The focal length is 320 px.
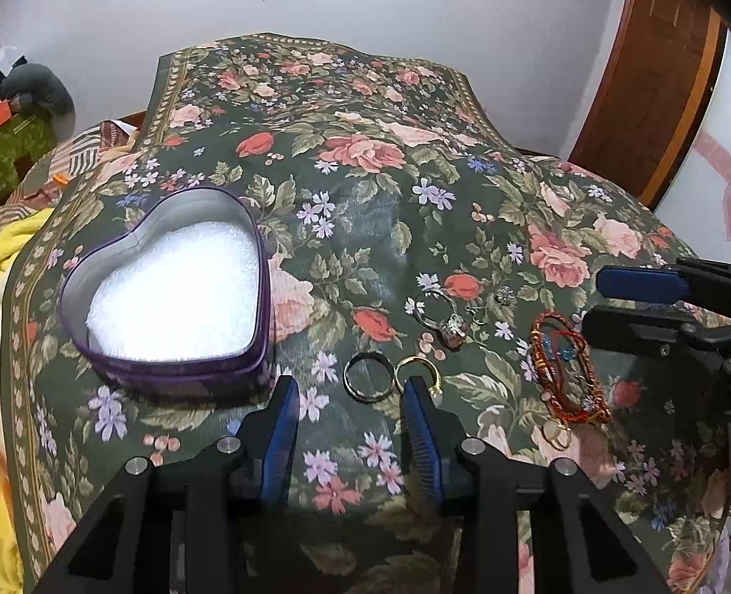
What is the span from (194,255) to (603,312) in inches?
6.86

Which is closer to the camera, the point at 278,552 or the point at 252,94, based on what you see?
the point at 278,552

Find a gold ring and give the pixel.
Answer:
(418, 373)

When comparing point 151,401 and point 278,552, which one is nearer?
point 278,552

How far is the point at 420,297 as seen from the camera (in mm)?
163

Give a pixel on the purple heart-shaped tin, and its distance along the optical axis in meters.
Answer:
(172, 303), 0.109 meters

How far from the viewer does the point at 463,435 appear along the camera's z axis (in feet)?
0.27

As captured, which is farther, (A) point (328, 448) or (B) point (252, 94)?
(B) point (252, 94)

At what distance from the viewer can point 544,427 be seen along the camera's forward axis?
123mm

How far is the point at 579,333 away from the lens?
0.546 ft

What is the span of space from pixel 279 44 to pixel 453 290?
728 millimetres

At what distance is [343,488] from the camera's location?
3.85 inches

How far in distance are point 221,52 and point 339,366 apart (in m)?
0.65

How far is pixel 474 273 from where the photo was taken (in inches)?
7.13

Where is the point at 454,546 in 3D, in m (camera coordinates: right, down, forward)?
(0.033, 0.090, 0.086)

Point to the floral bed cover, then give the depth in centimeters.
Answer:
(377, 189), 18.3 centimeters

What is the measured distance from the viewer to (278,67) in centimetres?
51.4

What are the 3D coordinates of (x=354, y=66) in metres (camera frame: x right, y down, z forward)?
(-0.017, -0.500, 0.559)

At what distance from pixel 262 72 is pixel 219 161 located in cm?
46.0

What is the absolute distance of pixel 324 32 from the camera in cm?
102.2

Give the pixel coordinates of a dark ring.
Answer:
(366,379)
